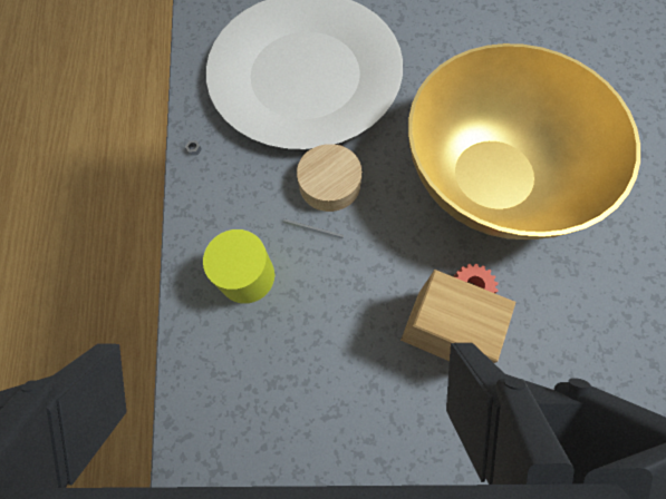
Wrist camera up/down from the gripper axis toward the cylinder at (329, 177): up
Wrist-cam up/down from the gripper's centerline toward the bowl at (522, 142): up
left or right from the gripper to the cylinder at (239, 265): left
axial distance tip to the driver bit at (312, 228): 10.9 inches
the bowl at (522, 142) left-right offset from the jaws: right by 8.1 inches
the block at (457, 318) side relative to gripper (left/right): right
